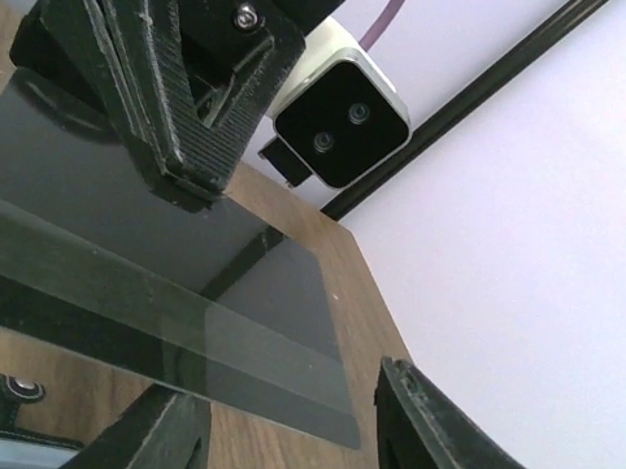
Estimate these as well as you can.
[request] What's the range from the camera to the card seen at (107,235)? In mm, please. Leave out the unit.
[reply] 79
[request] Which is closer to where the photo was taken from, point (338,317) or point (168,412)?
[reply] point (168,412)
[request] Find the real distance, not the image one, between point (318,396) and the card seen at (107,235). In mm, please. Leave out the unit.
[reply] 49
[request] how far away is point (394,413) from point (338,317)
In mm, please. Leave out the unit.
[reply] 602
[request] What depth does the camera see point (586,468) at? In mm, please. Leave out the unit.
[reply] 603
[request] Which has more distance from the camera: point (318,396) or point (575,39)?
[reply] point (575,39)
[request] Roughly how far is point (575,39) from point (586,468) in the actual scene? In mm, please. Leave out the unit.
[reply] 619
